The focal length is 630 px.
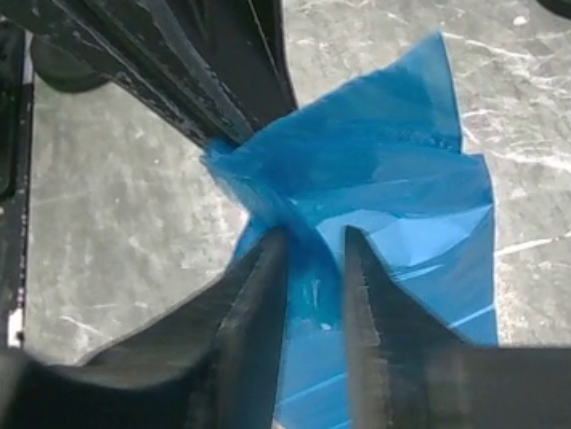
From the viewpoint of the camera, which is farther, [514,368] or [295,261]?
[295,261]

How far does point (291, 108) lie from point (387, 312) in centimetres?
6.6

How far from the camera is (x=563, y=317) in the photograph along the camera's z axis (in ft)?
1.284

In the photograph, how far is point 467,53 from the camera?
48.1 centimetres

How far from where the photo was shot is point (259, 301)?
0.103 m

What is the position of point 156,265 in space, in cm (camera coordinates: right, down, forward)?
(-9.7, 3.8, 49.1)

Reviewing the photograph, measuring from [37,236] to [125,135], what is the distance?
109 mm

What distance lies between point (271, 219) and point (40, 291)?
420 millimetres

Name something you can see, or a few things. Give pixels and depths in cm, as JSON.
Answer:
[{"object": "trash bag", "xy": [372, 169], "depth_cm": 14.1}]

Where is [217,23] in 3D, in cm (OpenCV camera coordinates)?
(-1.4, -4.1, 13.3)

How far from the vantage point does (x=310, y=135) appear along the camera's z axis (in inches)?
5.27

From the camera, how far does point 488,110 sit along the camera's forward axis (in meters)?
0.458

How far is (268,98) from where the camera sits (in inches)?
5.49

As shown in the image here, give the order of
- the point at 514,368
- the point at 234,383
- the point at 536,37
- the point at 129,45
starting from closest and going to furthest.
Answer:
1. the point at 514,368
2. the point at 234,383
3. the point at 129,45
4. the point at 536,37

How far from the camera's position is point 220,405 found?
7.4 centimetres

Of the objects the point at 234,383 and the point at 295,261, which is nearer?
the point at 234,383

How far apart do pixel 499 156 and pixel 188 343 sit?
398mm

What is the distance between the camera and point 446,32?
0.494 meters
